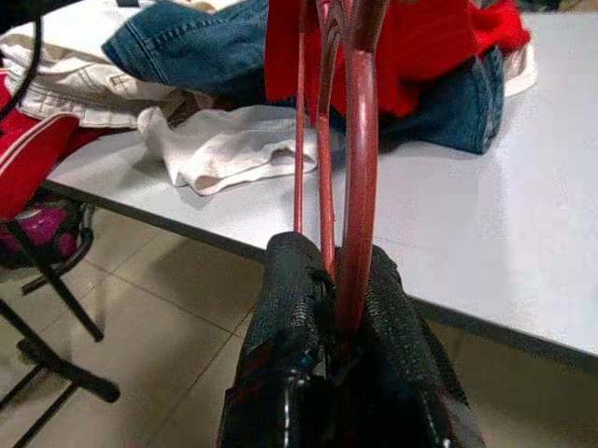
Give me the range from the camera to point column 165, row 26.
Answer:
Roughly 0.340 meters.
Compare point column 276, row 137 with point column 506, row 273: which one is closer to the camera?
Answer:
Point column 506, row 273.
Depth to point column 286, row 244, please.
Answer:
Roughly 0.085 meters.
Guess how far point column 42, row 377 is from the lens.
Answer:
Roughly 1.015 meters.
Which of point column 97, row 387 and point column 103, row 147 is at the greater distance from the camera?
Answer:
Point column 97, row 387.
